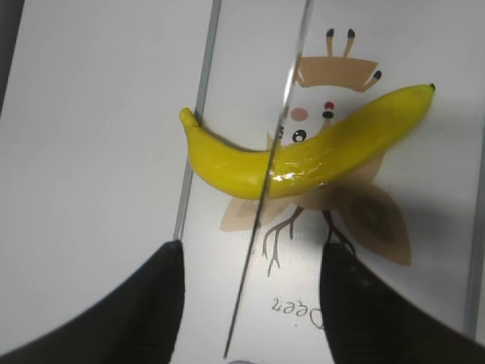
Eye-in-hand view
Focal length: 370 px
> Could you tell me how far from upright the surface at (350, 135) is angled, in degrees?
82°
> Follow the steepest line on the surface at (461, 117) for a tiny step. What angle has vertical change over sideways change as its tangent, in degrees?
3°
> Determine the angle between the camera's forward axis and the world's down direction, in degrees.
15°
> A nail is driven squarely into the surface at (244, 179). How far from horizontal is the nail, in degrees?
77°
